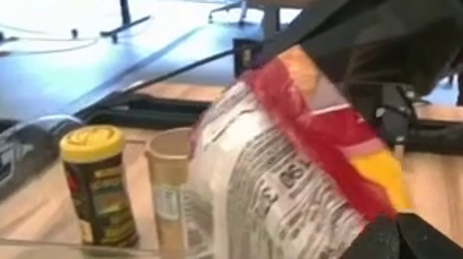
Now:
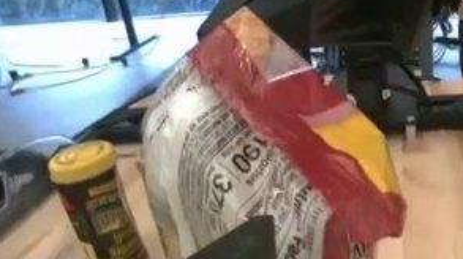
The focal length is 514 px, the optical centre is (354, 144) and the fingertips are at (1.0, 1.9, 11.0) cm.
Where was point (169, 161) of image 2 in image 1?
[223, 170]
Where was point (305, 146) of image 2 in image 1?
[343, 172]
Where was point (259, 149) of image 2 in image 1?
[302, 169]
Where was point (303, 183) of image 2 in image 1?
[340, 203]
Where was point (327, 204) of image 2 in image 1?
[359, 223]
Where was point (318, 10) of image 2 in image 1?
[357, 54]
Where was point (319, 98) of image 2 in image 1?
[354, 132]
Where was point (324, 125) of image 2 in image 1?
[358, 156]
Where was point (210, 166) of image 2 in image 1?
[261, 179]
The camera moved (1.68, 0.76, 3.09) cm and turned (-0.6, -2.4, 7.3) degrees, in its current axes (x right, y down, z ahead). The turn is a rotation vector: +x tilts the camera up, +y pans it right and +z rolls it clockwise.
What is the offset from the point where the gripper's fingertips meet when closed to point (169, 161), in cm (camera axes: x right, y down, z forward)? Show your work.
In image 1: (223, 170)
Lens distortion: small
Corrected for the turn = (223, 170) rotated by (0.6, 2.4, -7.3) degrees = (250, 179)
Disparity in x = 250 − 169 = 81 px
Pixels from centre = 250 − 354 = -104 px
Depth = (focal length × move right − pixels from centre × move ahead) ÷ disparity = (514 × 1.68 − (-104) × 3.09) ÷ 81 = (863.52 − (-321.36)) ÷ 81 = 1184.88 ÷ 81 = 14.6 cm
Right of the camera = (x − centre x) × depth ÷ focal length = (169 − 354) × 14.6 ÷ 514 = -5.3 cm
Down from the camera = (y − centre y) × depth ÷ focal length = (161 − 144) × 14.6 ÷ 514 = 0.5 cm
From the fingertips = (right, down, depth) − fingertips = (-5.3, 0.5, 14.6) − (1.0, 1.9, 11.0) = (-6.3, -1.4, 3.6) cm
Between the fingers? no
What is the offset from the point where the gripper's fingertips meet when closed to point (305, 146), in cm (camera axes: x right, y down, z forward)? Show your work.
In image 1: (343, 172)
Lens distortion: small
Corrected for the turn = (343, 172) rotated by (0.6, 2.4, -7.3) degrees = (368, 166)
Disparity in x = 368 − 305 = 63 px
Pixels from centre = 368 − 354 = 14 px
Depth = (focal length × move right − pixels from centre × move ahead) ÷ disparity = (514 × 1.68 − 14 × 3.09) ÷ 63 = (863.52 − 43.26) ÷ 63 = 820.26 ÷ 63 = 13.0 cm
Right of the camera = (x − centre x) × depth ÷ focal length = (305 − 354) × 13.0 ÷ 514 = -1.2 cm
Down from the camera = (y − centre y) × depth ÷ focal length = (146 − 144) × 13.0 ÷ 514 = 0.1 cm
From the fingertips = (right, down, depth) − fingertips = (-1.2, 0.1, 13.0) − (1.0, 1.9, 11.0) = (-2.2, -1.8, 2.0) cm
Between the fingers? no
